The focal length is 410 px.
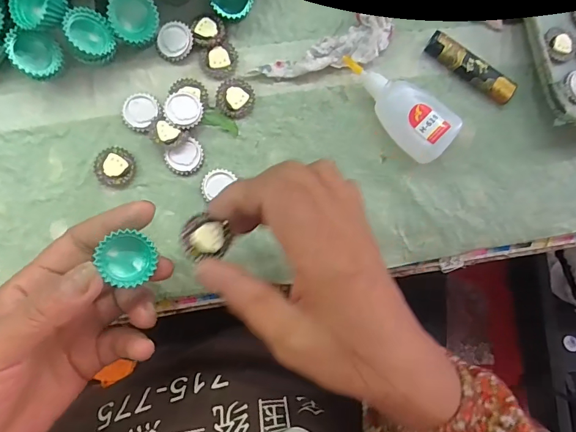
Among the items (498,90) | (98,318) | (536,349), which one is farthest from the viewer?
(536,349)

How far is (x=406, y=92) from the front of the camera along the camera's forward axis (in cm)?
30.1

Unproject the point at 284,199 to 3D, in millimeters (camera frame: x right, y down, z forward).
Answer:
(-2, -8, 198)

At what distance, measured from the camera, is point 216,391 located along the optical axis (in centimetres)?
28.6

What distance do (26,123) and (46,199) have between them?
0.056 metres

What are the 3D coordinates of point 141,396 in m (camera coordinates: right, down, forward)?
(-0.105, 0.130, 0.297)

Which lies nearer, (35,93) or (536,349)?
(35,93)

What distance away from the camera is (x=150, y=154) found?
30.6cm

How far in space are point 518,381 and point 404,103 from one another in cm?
52.1

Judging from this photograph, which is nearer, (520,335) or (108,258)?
(108,258)

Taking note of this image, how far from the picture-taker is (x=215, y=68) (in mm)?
310

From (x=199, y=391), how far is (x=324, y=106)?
0.228 meters

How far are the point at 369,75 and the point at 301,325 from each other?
20.1 centimetres

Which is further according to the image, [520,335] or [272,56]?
[520,335]

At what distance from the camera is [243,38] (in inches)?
12.53

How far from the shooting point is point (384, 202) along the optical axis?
0.325m

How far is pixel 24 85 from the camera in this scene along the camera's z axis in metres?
0.299

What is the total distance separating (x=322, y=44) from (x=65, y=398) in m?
0.297

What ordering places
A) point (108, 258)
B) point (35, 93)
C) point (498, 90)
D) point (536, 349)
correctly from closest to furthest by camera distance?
point (108, 258) → point (35, 93) → point (498, 90) → point (536, 349)

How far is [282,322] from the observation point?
0.672ft

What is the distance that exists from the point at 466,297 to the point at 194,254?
105.0 centimetres

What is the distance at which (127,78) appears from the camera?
0.306 m

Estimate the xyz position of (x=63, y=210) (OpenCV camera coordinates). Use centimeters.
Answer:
(-16.2, -0.4, 29.7)
